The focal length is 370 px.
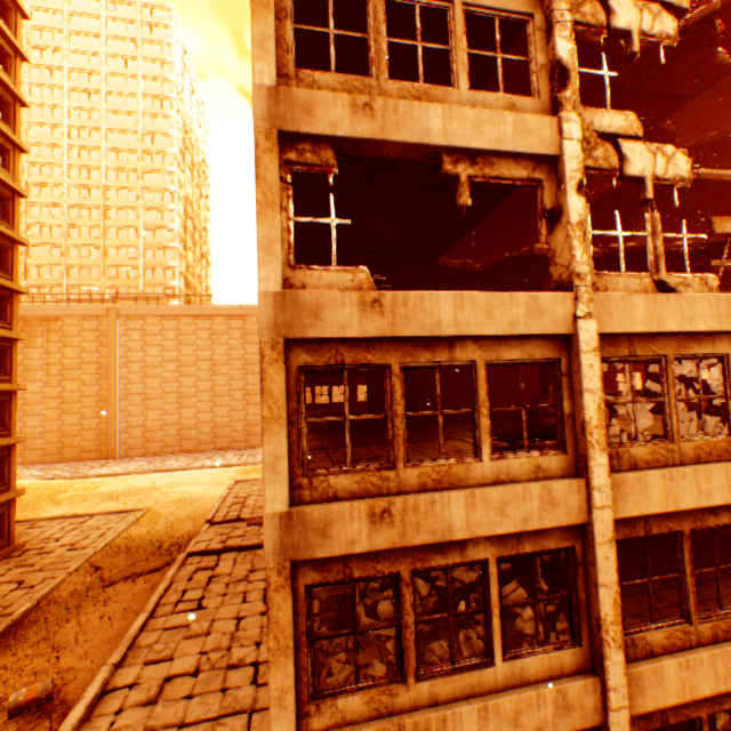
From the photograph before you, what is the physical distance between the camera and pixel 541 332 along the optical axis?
584cm

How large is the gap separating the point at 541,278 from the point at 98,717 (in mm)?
18954

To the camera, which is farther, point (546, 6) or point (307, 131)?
point (546, 6)

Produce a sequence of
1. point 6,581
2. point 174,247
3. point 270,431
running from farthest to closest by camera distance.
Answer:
point 174,247 > point 6,581 > point 270,431

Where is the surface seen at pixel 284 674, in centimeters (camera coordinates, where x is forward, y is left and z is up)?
(479, 105, -404)

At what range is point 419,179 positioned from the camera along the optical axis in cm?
713

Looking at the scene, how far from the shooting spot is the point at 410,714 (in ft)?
16.8

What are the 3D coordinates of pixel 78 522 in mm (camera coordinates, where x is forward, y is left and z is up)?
(25375, 19943, -10903)

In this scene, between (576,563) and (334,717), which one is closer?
(334,717)

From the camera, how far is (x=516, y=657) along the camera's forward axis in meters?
5.59

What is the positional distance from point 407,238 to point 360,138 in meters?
4.60

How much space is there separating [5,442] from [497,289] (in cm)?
2747

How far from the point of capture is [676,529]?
6.22m

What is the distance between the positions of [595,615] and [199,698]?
10200 millimetres

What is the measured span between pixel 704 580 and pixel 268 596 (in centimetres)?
968

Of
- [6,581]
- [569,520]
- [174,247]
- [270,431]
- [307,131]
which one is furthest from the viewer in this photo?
[174,247]

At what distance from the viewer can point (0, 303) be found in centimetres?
2181

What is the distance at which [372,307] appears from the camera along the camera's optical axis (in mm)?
5340

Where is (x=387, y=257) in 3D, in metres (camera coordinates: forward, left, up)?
(11.37, -0.69, 3.36)

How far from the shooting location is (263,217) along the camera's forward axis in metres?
5.13

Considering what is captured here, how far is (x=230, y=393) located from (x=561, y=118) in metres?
47.0

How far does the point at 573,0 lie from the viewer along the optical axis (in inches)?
259

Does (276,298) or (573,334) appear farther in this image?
(573,334)
